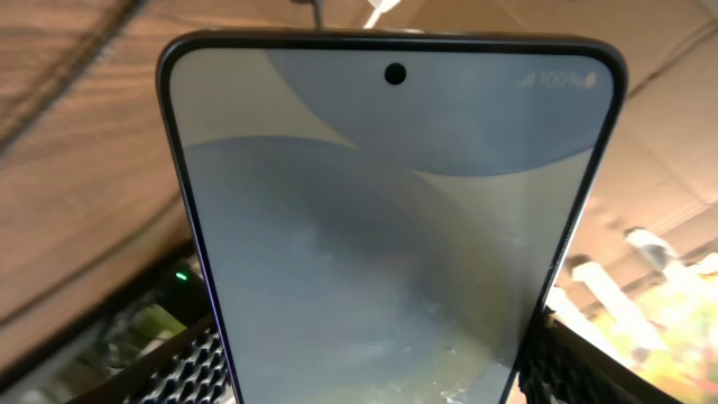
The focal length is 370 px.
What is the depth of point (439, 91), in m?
0.06
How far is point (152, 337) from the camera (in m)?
0.48
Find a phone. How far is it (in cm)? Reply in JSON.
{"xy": [387, 155], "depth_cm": 6.7}
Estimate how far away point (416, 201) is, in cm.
7.1
